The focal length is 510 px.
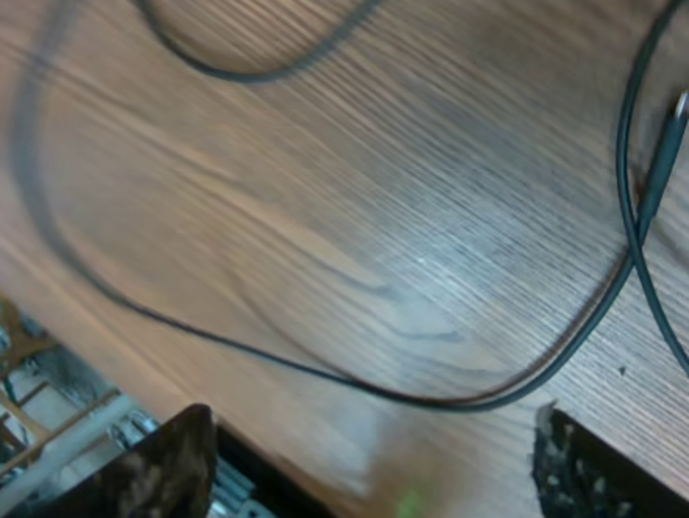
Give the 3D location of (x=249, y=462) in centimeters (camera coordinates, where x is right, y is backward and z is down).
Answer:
(-6.6, -36.0, 14.2)

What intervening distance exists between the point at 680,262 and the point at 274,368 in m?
0.23

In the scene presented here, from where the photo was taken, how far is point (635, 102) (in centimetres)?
15.4

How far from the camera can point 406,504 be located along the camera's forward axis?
31.1 cm

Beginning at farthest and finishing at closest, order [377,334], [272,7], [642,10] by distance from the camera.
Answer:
1. [377,334]
2. [272,7]
3. [642,10]

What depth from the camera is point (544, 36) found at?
6.25 inches

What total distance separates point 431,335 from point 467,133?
99 millimetres

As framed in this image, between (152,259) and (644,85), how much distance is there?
0.28 meters

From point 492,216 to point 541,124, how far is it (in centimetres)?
4.0

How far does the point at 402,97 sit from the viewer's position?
193mm

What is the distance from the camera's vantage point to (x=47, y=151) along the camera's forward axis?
329mm

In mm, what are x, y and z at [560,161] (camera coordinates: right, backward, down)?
(76, -174, -34)

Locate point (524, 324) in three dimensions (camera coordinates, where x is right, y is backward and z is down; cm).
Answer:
(7.6, -21.1, 2.8)

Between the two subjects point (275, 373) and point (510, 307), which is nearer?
point (510, 307)

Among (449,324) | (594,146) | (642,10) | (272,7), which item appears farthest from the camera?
(449,324)

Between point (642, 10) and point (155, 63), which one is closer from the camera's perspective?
point (642, 10)

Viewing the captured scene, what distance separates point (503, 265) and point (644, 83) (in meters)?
0.08

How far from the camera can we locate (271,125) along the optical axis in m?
0.23

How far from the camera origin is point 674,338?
18.0 centimetres

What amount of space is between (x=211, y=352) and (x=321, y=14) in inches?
8.95

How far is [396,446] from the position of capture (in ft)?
0.95

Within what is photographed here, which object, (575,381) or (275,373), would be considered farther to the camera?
(275,373)

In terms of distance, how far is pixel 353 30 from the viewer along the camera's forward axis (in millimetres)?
190
